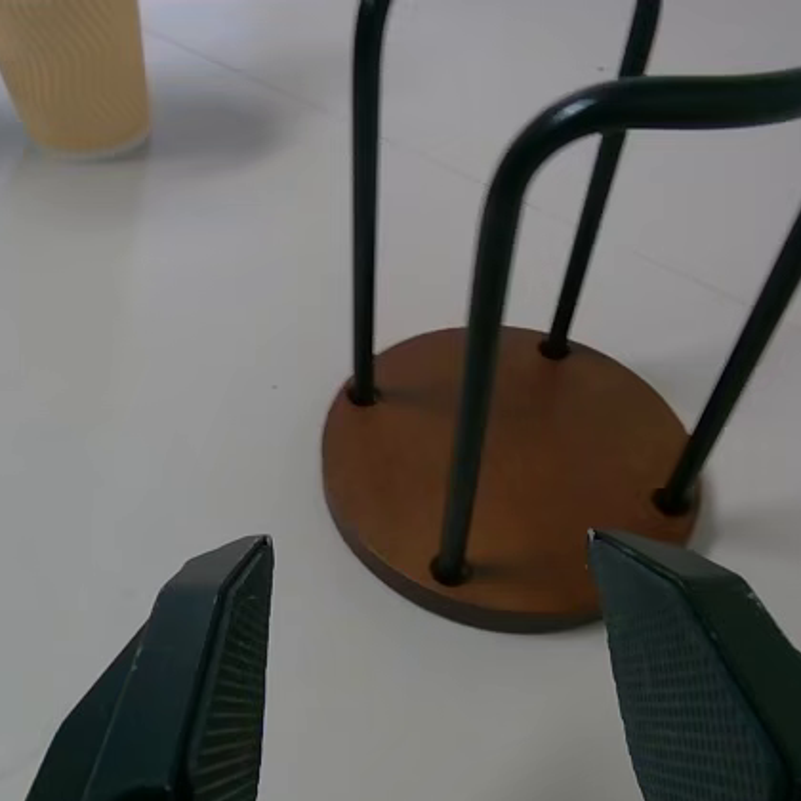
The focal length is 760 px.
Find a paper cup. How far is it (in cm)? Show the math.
Location: (67, 56)
Opposite edges: (4, 79), (145, 79)
Apparent span = 145 − 4 = 141 px
Actual span ≈ 5.7 cm
Depth = focal length × actual span ÷ apparent span = 760 × 5.7 ÷ 141 = 30.7 cm
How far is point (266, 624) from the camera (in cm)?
9.5
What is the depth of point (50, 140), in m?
0.327
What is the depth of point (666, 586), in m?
0.080
